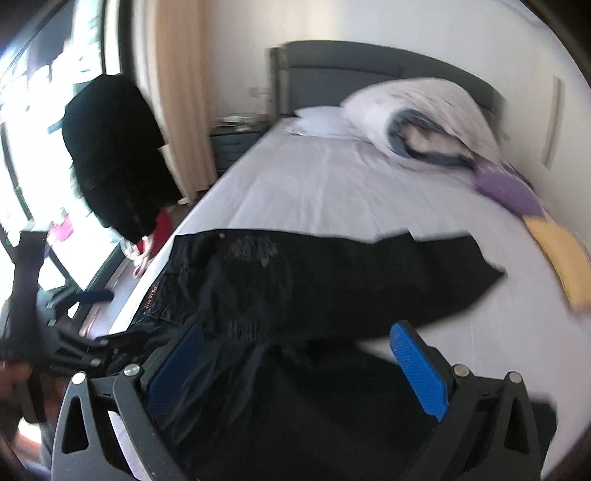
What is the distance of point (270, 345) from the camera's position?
26.4cm

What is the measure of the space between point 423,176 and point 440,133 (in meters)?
0.27

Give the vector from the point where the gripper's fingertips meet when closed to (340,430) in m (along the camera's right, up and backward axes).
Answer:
(0.045, -0.145, -0.052)

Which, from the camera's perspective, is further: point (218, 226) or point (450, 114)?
point (450, 114)

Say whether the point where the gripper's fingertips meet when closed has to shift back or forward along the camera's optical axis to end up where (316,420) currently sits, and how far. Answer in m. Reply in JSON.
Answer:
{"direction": "forward", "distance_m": 0.062}

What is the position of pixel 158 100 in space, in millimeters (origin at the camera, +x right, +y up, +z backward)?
(-884, 997, -1010)

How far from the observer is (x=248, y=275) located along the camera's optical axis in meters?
0.36

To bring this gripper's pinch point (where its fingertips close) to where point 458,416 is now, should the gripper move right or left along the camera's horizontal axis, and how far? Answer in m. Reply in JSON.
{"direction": "right", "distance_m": 0.046}

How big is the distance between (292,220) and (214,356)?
344mm

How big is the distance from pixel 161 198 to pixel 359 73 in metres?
1.65

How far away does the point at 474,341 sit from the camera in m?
0.26

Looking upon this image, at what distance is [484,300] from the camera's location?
0.991ft

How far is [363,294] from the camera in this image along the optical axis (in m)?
0.32

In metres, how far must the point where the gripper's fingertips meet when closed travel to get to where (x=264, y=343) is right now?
0.16

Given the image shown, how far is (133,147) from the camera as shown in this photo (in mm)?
791

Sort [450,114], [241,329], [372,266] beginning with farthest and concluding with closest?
1. [450,114]
2. [372,266]
3. [241,329]

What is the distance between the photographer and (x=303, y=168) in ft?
2.49

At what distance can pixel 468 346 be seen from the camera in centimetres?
25.0

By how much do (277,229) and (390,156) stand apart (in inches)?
24.95

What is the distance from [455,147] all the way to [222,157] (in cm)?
169.8

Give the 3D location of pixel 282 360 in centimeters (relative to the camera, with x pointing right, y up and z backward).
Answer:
(-1.6, -12.5, -24.9)

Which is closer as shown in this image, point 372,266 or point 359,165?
point 372,266

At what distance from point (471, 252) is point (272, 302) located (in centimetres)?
41.5

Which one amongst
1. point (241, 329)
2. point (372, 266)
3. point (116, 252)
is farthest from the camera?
point (116, 252)

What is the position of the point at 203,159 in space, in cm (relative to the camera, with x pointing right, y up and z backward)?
(-75.5, 78.4, -164.2)

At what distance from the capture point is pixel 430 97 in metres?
0.69

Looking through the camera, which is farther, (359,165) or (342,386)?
(359,165)
